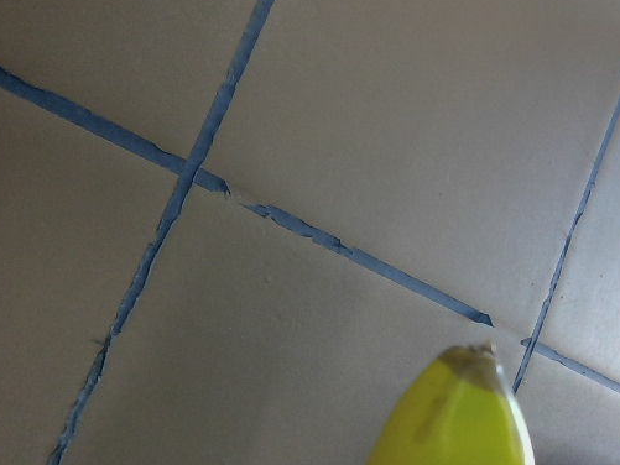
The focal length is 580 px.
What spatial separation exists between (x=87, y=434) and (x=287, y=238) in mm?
168

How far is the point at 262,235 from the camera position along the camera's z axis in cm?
37.8

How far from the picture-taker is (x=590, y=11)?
1.784ft

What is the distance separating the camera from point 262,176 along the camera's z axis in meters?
0.371

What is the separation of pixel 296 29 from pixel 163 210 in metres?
0.144

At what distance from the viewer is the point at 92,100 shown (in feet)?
1.008

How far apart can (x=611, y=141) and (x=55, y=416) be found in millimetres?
569

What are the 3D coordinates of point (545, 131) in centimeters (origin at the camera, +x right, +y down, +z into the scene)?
(21.9, -9.4, 53.0)

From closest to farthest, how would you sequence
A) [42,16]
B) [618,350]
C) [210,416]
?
1. [42,16]
2. [210,416]
3. [618,350]

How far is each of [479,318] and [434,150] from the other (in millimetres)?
164

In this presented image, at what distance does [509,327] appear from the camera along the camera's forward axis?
1.781 ft

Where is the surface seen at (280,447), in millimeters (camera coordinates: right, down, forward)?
(-21, 153, 413)

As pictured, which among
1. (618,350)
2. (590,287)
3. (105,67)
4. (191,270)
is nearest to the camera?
(105,67)

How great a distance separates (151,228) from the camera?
1.102 ft

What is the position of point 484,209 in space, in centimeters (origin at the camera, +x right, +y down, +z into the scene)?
(15.2, -2.0, 49.8)

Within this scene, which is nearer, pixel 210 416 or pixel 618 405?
pixel 210 416

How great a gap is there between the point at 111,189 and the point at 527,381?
448mm

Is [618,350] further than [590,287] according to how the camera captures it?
Yes

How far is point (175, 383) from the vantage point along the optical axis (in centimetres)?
36.0

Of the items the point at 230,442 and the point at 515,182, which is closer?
the point at 230,442

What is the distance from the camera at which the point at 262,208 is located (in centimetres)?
37.5

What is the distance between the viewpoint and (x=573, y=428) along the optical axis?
0.636m

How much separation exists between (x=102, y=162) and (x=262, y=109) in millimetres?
105
